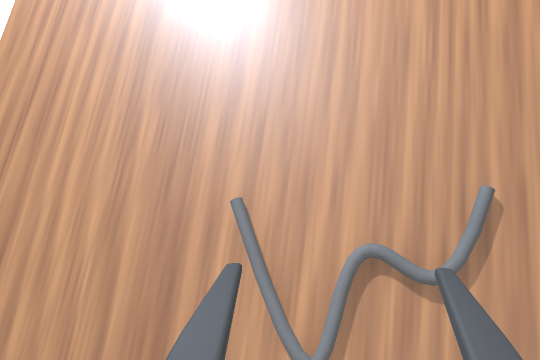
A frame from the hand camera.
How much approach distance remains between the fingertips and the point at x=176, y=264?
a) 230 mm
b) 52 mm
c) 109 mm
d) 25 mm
b
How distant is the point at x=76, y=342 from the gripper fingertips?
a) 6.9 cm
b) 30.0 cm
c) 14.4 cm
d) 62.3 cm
c
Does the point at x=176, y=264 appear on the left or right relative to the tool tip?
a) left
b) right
a
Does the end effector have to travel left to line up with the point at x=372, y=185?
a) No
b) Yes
a
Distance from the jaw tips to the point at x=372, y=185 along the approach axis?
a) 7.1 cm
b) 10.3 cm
a
